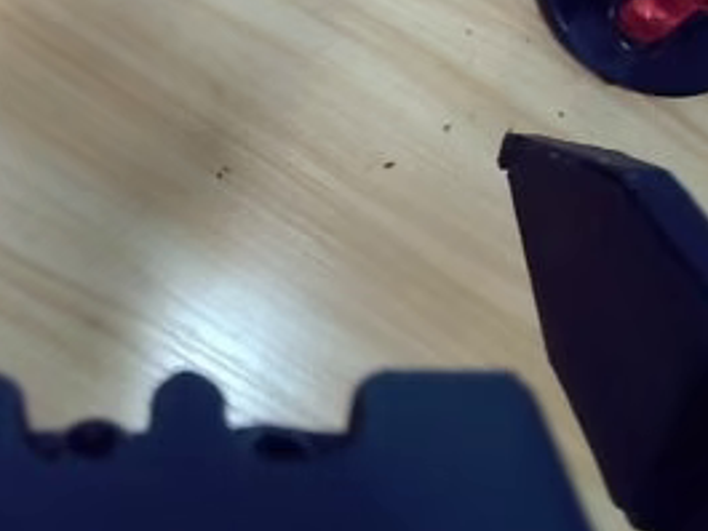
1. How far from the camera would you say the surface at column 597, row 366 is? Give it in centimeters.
10.4
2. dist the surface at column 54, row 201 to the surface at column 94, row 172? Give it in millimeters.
19
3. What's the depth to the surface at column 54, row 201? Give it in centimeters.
28.3
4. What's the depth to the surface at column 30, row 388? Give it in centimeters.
28.3
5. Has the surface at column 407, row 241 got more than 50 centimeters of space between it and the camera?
no
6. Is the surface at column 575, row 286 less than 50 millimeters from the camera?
no
